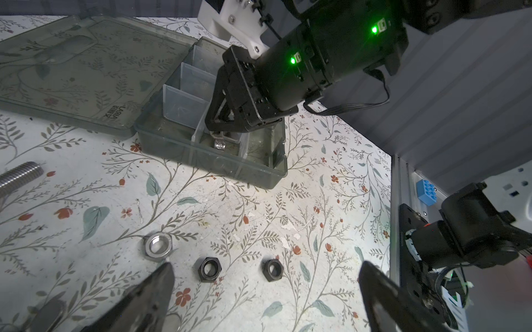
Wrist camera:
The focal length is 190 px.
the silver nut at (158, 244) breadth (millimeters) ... 24
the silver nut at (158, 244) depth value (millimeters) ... 190
